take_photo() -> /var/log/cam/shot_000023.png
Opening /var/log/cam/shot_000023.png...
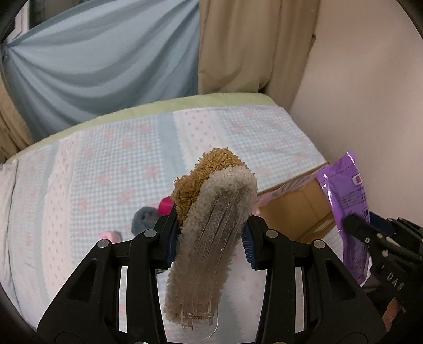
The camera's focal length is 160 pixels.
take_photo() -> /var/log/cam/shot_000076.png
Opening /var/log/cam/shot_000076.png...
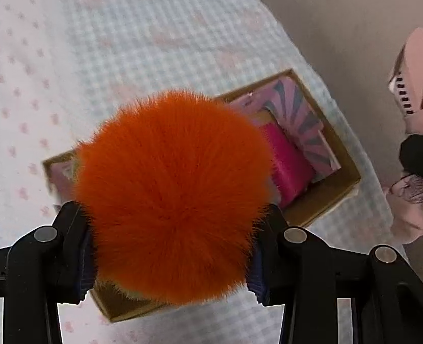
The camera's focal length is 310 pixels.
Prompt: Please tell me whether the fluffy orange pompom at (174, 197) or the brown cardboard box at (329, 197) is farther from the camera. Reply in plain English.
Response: The brown cardboard box.

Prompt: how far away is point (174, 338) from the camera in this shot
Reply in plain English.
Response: 0.331m.

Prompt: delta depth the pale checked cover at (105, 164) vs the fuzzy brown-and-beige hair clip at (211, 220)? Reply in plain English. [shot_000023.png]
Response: 0.402m, approximately.

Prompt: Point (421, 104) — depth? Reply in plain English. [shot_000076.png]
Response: It's 0.125m away.

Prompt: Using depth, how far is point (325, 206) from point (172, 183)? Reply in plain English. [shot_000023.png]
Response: It's about 0.507m.

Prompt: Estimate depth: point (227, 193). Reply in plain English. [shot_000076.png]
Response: Close to 0.086m.

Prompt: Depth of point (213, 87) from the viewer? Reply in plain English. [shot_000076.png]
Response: Estimated at 0.434m.

